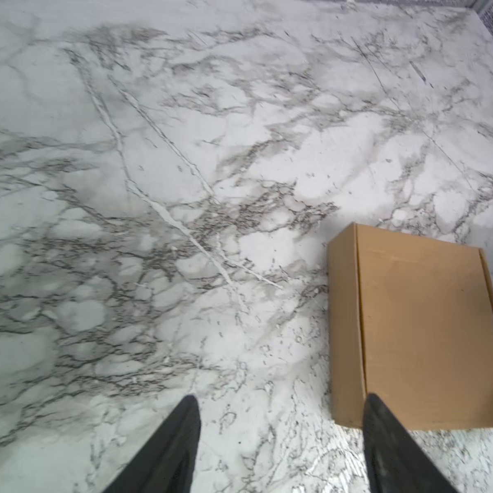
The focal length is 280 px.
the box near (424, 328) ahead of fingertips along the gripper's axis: 11.0 centimeters
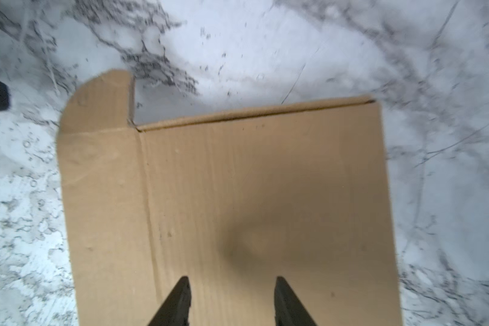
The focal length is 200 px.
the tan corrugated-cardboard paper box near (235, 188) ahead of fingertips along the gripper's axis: 4.7 centimeters
